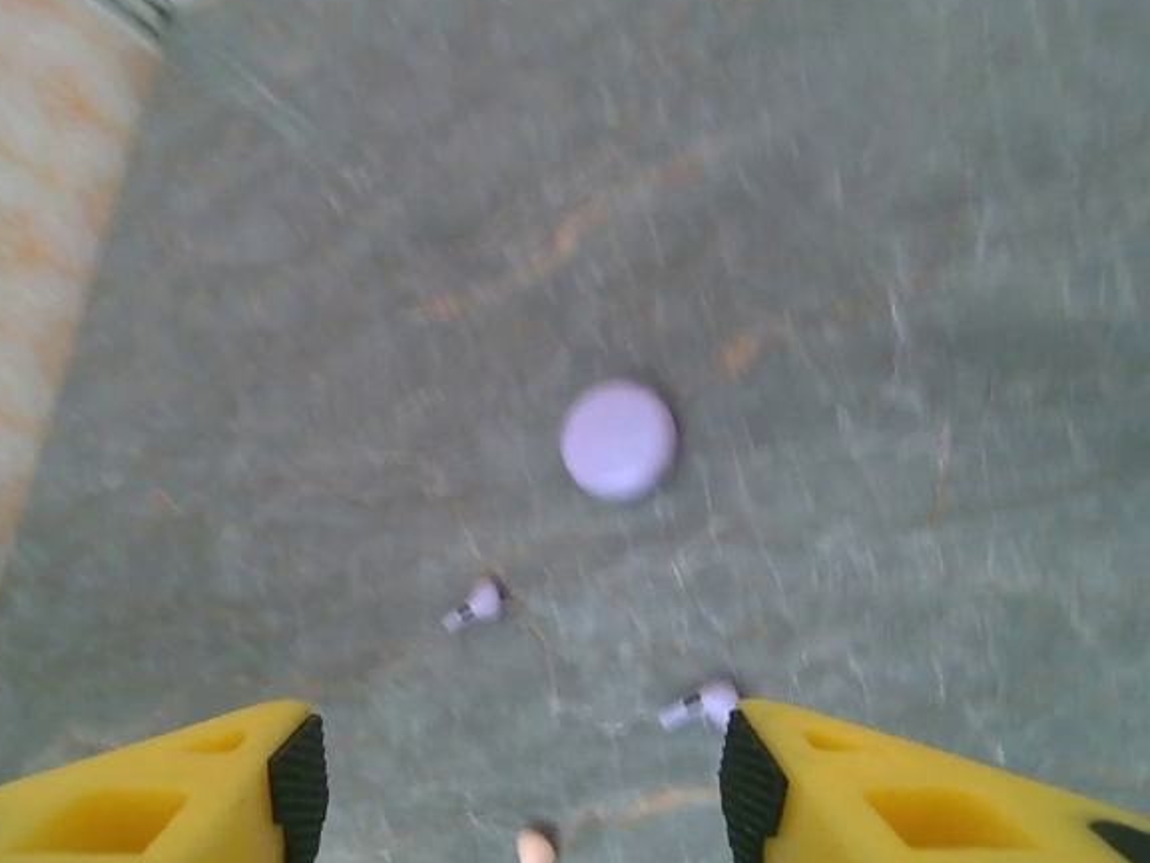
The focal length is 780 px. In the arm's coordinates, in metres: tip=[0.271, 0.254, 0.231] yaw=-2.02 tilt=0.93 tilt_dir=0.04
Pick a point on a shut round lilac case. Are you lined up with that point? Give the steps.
Shut round lilac case: at (618, 441)
Where the gripper would land if lowered vertically: (859, 717)
Gap right in the image ≈ -0.075 m
Gap up in the image ≈ 0.107 m
Image right, in the arm's axes = (cos(yaw), sin(yaw)) = (cos(-2.02), sin(-2.02)) = (-0.434, -0.901)
Image up, in the arm's axes = (-sin(yaw), cos(yaw)) = (0.901, -0.434)
Move = gap right × image right + gap up × image up = -0.075 × (-0.434, -0.901) + 0.107 × (0.901, -0.434) = (0.129, 0.021) m
Goal = tip + move = (0.271, 0.254) + (0.129, 0.021) = (0.400, 0.275) m
Distance to move = √(0.129² + 0.021²) = 0.131 m
Lined up (within 0.02 m)? 0.131 ≥ 0.02, so no
